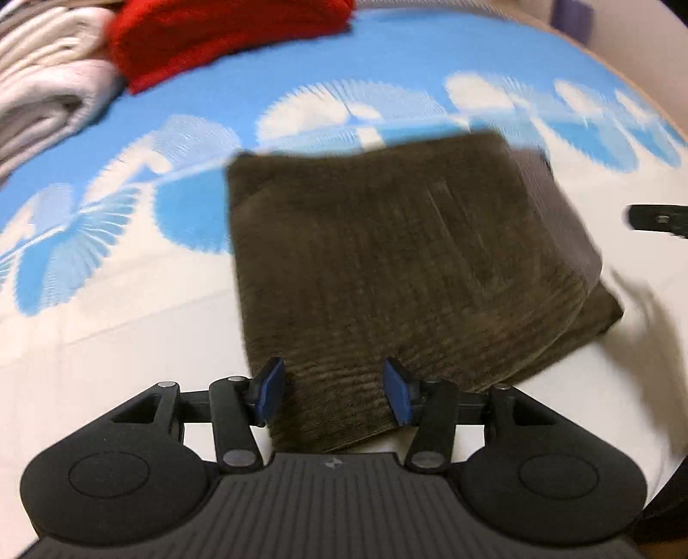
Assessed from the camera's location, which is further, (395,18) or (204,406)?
(395,18)

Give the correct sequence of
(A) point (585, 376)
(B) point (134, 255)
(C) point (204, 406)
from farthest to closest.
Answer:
(B) point (134, 255) > (A) point (585, 376) > (C) point (204, 406)

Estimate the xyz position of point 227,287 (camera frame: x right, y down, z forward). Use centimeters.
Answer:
(-10.2, 0.0, 28.8)

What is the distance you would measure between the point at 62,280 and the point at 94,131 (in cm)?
42.9

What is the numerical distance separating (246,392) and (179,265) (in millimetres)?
251

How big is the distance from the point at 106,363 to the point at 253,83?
1.728ft

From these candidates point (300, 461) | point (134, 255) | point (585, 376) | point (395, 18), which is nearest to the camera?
point (300, 461)

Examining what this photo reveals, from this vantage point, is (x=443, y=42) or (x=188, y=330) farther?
(x=443, y=42)

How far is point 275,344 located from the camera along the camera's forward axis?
201 mm

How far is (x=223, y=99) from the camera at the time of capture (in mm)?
475

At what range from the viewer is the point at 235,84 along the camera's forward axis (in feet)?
1.655

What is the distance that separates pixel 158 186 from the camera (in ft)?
1.205

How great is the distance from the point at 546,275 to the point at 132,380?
1.194 ft

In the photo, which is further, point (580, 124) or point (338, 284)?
point (580, 124)

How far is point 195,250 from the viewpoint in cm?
31.2

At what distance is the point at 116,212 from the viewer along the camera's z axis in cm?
35.2

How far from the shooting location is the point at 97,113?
20.17 inches

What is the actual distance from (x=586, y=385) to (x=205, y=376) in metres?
0.336

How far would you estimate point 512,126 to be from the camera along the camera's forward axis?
0.406 meters

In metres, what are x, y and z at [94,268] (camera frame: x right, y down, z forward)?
(-0.294, -0.023, 0.308)

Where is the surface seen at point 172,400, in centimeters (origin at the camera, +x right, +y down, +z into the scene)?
(-4.9, 3.4, 8.3)

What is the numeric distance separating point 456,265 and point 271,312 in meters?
0.136

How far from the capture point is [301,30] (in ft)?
1.875
